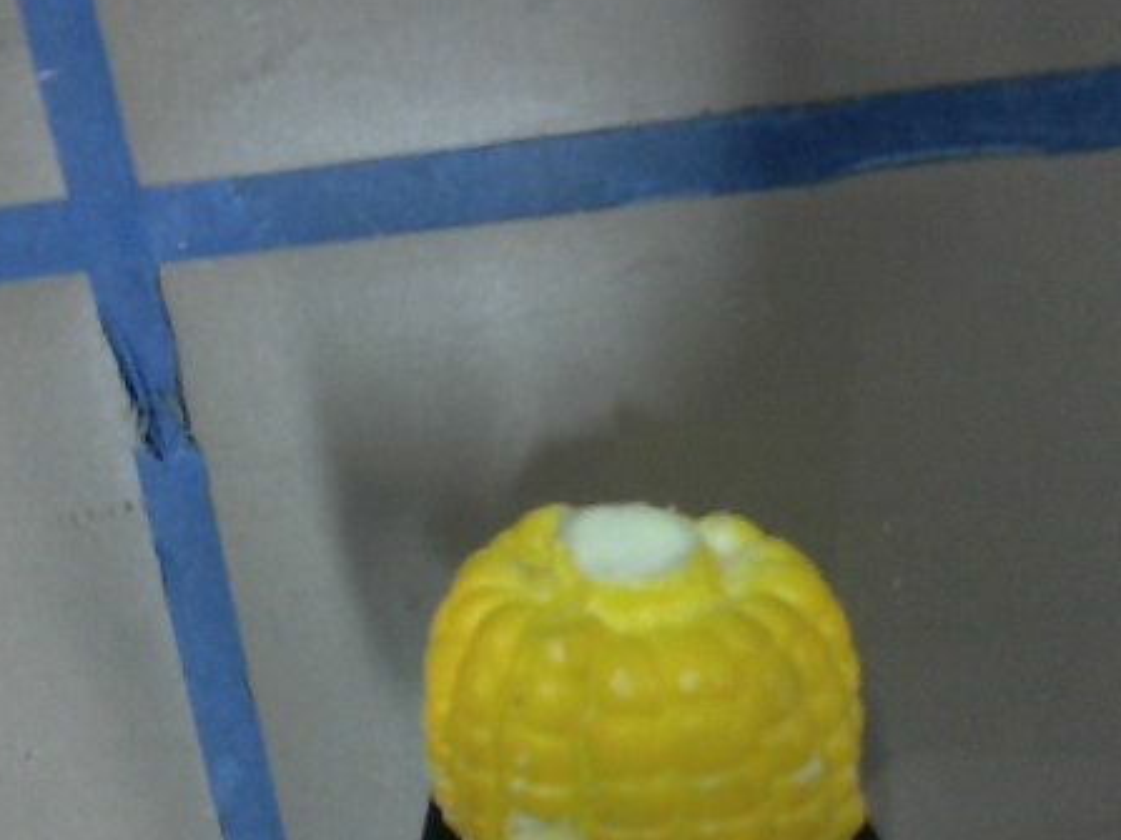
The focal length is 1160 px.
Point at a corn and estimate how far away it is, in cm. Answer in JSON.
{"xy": [643, 715], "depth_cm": 11.2}
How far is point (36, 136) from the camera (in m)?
0.15
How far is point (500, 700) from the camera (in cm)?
11.6
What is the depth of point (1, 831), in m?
0.19
